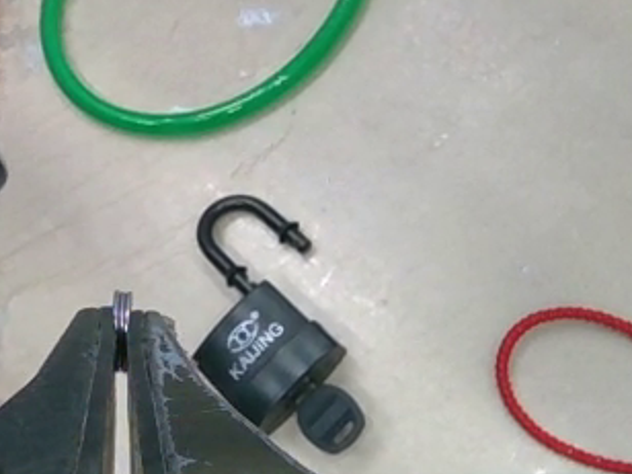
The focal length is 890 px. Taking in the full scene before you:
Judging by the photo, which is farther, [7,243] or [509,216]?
[7,243]

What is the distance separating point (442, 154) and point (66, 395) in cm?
36.3

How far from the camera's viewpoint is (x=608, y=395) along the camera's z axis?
1.322ft

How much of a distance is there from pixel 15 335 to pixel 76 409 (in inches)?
15.51

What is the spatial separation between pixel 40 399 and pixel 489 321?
341 mm

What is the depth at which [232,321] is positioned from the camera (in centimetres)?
41.4

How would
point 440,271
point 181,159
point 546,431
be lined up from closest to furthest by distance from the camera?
point 546,431
point 440,271
point 181,159

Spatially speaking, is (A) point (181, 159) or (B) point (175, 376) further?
(A) point (181, 159)

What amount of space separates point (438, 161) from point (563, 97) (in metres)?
0.063

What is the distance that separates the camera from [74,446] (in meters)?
0.083

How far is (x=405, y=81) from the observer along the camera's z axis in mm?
462

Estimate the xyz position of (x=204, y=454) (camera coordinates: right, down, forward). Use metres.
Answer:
(-0.011, 0.020, 0.084)

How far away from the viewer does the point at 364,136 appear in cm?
45.7

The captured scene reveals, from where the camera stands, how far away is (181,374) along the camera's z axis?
110 millimetres

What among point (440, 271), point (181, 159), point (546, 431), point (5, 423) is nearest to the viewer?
point (5, 423)

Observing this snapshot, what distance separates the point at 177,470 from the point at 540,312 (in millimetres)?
346

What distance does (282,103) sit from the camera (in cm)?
47.1

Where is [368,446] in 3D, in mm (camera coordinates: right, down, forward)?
(21, 92, 414)

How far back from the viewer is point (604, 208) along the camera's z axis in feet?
1.396

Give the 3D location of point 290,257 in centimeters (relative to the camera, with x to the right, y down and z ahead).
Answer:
(-1.4, 1.0, 44.5)

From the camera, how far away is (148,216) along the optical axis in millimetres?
466

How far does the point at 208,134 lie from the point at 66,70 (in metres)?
0.096

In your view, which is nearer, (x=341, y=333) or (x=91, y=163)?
(x=341, y=333)
